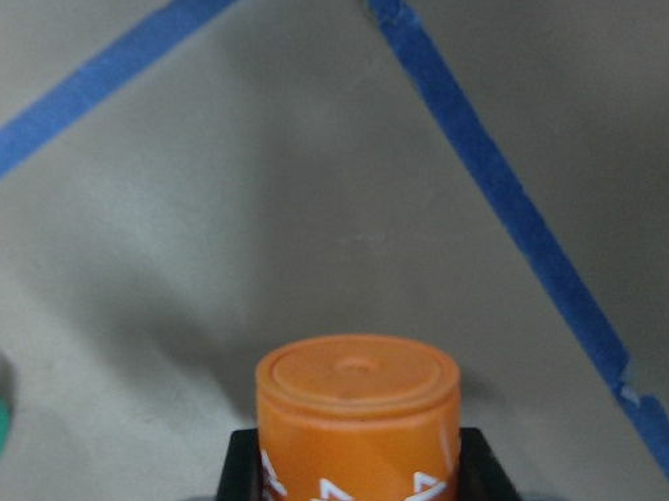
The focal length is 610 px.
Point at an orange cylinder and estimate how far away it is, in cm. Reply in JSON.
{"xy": [357, 407], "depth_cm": 12.6}
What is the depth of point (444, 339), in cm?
17.6
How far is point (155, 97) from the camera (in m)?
0.16
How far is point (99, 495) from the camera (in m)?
0.18
